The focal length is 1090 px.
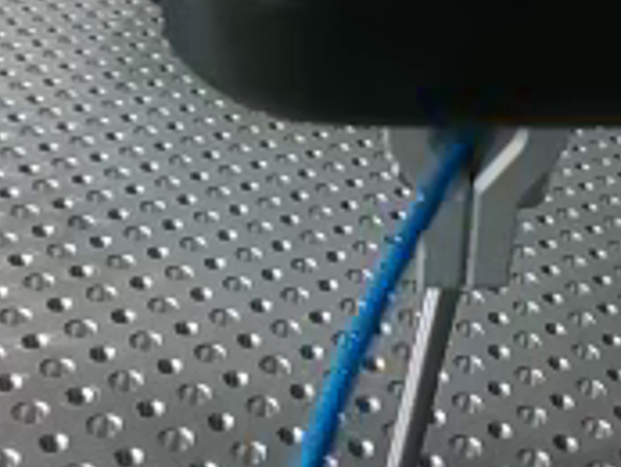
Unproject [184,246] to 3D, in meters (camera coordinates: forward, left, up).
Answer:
(0.391, 0.044, -0.004)

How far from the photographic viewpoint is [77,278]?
1.184 feet

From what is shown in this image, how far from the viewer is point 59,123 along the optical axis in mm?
456

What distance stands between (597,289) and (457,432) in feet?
0.359

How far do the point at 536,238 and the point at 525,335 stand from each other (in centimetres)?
6.9

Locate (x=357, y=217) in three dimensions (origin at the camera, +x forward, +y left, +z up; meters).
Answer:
(0.423, -0.018, 0.006)

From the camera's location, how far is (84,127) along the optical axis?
1.496 ft

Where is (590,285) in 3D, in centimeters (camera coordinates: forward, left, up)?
(40.2, -10.5, -2.0)

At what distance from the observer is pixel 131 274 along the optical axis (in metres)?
0.368

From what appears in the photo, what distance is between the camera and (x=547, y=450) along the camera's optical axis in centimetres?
31.7

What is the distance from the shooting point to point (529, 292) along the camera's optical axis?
1.282 feet

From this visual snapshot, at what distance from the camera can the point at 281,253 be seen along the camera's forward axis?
15.41 inches

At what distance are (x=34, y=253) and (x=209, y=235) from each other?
61 mm

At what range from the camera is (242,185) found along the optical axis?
434 millimetres

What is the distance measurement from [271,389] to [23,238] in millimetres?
110

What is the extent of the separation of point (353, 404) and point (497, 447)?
0.044 metres

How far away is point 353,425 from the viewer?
1.035 feet

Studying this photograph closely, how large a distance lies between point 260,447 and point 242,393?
2.3 cm
